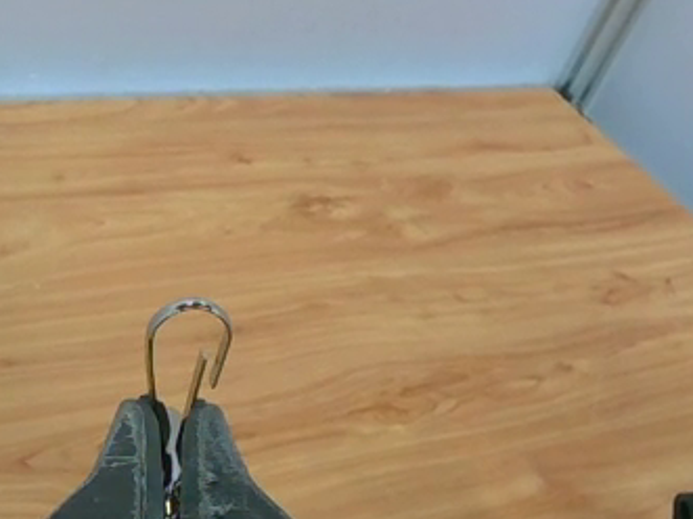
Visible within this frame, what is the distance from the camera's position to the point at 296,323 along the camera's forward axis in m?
0.581

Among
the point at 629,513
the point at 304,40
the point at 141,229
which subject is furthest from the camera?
the point at 304,40

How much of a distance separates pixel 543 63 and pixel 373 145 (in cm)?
28.8

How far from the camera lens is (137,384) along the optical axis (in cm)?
49.7

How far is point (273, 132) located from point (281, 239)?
0.458 ft

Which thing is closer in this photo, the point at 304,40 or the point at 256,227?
the point at 256,227

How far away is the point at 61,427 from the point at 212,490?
386mm

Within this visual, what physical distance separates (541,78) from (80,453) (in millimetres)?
706

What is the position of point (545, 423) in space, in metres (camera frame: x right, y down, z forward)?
(0.120, 0.103, 0.587)

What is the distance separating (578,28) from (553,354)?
45.5 cm

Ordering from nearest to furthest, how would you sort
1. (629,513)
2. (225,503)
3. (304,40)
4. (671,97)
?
(225,503) → (629,513) → (304,40) → (671,97)

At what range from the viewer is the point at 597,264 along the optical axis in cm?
74.9

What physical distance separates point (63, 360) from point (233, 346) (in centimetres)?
10.5

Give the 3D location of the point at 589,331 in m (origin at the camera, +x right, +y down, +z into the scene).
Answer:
(0.166, 0.052, 0.676)

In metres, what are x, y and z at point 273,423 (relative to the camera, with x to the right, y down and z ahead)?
(-0.043, 0.093, 0.510)

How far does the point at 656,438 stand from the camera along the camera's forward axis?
24.03 inches

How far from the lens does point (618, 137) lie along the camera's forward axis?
1001mm

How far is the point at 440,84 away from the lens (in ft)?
3.045

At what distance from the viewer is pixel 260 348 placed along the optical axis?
1.815ft

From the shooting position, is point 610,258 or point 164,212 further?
point 610,258

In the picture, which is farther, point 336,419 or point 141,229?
point 141,229

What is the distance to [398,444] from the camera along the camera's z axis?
0.531m

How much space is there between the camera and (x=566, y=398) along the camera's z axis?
0.613 m
